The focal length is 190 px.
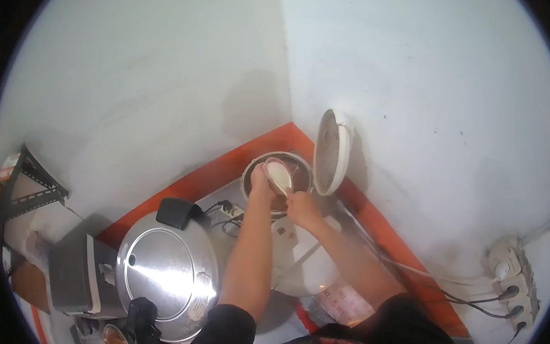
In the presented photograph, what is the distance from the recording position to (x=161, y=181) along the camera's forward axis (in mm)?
690

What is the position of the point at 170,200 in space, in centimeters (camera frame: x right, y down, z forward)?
(-27.5, 7.2, 44.5)

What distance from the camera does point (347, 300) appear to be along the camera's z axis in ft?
1.86

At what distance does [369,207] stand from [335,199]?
0.540 ft

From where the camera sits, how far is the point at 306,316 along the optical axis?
55.1 cm

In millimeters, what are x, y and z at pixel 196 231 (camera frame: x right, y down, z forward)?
(-194, 145, 429)

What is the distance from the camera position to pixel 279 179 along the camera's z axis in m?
0.54

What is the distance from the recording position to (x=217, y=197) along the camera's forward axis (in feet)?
2.84

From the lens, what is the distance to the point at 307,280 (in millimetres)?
448

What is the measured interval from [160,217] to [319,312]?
2.030ft

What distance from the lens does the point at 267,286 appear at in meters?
0.34

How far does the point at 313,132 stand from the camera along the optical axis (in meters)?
0.72

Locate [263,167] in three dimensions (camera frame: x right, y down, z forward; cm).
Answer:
(-3.3, -1.2, 53.8)

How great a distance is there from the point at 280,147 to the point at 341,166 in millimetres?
545

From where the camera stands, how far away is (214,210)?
863 mm
